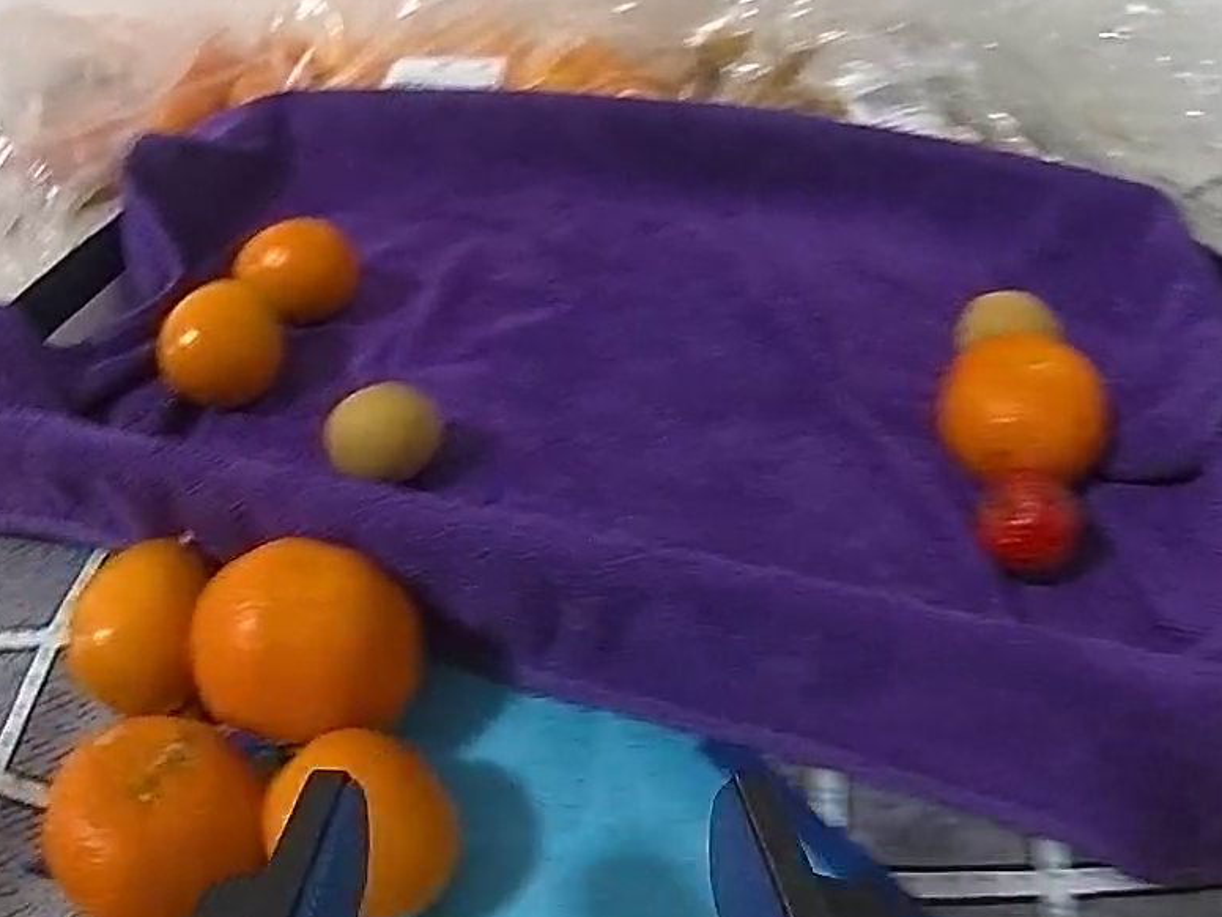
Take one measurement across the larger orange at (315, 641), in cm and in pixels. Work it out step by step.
Real span: about 4.0 cm
Edges: (191, 641), (419, 641)
Span in pixels = 419 - 191 = 228 px
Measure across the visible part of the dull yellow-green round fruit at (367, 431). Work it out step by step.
Real span: about 2.6 cm
Edges: (325, 431), (441, 431)
Span in pixels = 441 - 325 = 116 px
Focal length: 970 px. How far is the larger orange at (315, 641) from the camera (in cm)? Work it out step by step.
Distance from the camera = focal length * real span / span in pixels = 970 * 4.0 / 228 = 17.0 cm
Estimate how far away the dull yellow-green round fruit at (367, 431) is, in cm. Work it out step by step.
Distance from the camera = focal length * real span / span in pixels = 970 * 2.6 / 116 = 21.7 cm
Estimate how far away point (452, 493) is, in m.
0.218
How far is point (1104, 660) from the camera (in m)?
0.135
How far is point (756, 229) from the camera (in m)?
0.293
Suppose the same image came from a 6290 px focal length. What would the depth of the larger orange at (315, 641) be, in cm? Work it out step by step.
Distance from the camera = focal length * real span / span in pixels = 6290 * 4.0 / 228 = 110.4 cm
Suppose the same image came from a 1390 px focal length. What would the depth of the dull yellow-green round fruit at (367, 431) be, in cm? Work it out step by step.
Distance from the camera = focal length * real span / span in pixels = 1390 * 2.6 / 116 = 31.2 cm
